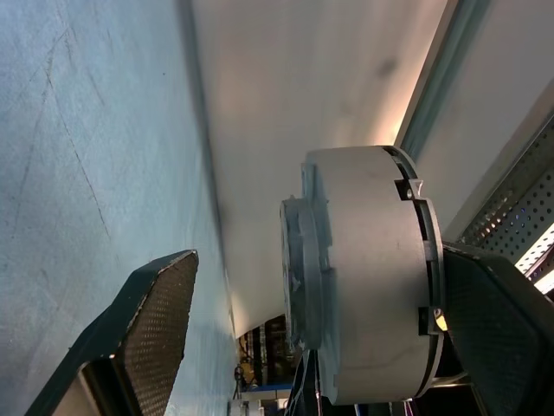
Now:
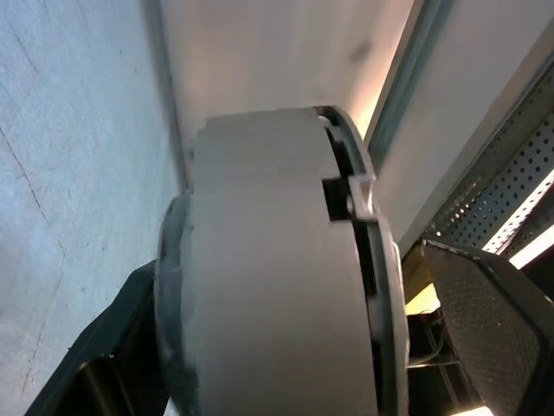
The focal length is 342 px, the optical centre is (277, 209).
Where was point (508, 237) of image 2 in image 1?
[543, 253]
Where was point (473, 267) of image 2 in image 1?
on the gripper
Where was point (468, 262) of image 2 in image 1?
on the gripper
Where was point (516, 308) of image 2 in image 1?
on the gripper
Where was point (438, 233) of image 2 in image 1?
hidden
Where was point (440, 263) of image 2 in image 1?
on the gripper
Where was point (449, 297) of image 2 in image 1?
on the gripper
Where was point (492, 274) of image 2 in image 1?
on the gripper
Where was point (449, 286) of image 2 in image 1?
on the gripper
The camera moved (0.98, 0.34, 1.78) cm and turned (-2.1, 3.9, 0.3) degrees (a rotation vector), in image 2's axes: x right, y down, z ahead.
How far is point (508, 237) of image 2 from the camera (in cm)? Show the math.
In image 1: (543, 253)
Lens distortion: small
Corrected for the turn = (543, 253) rotated by (2.1, -3.9, -0.3) degrees = (507, 237)
Parallax in x = 507 - 508 = -1 px, too small to triangulate
Depth ≈ 75.5 cm
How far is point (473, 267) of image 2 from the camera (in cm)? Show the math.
In image 1: it moves with the camera, so can't triangulate
Depth ≈ 7.9 cm
